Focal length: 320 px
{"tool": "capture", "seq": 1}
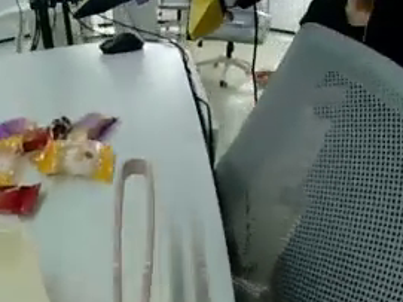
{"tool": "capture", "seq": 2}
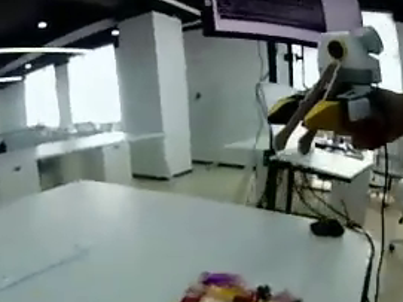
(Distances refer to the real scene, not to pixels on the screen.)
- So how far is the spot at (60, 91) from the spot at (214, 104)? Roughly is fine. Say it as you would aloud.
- one hundred sixteen inches
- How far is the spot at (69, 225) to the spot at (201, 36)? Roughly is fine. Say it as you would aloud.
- one hundred ninety-six inches
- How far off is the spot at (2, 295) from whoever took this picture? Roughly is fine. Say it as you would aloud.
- seventeen inches
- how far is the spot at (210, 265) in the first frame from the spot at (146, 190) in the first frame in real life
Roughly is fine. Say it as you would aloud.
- four inches
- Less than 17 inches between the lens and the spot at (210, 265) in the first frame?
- yep
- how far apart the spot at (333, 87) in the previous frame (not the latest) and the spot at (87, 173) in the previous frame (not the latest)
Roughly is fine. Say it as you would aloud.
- nine inches
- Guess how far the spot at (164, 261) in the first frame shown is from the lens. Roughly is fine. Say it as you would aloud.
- nine inches
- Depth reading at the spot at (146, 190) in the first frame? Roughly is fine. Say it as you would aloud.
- eleven inches
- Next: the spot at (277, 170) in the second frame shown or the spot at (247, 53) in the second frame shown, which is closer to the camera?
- the spot at (277, 170) in the second frame shown
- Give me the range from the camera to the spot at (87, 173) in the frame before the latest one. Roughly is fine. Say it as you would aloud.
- eleven inches
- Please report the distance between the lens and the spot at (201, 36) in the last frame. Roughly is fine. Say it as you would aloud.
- two hundred seven inches
